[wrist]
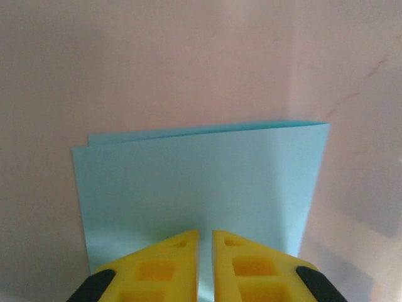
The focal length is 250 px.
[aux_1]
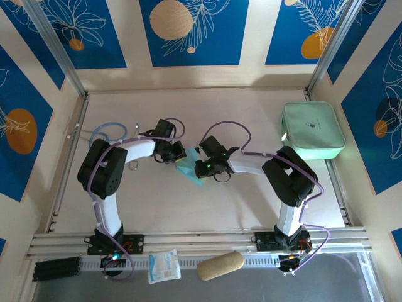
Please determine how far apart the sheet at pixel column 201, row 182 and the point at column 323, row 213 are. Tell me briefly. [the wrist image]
3.6 in
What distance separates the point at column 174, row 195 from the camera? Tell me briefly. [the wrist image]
Looks like 3.3 in.
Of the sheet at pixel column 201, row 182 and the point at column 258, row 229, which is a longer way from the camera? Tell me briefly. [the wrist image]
The point at column 258, row 229 is further away.
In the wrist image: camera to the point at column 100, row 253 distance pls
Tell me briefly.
Approximately 3.0 in.
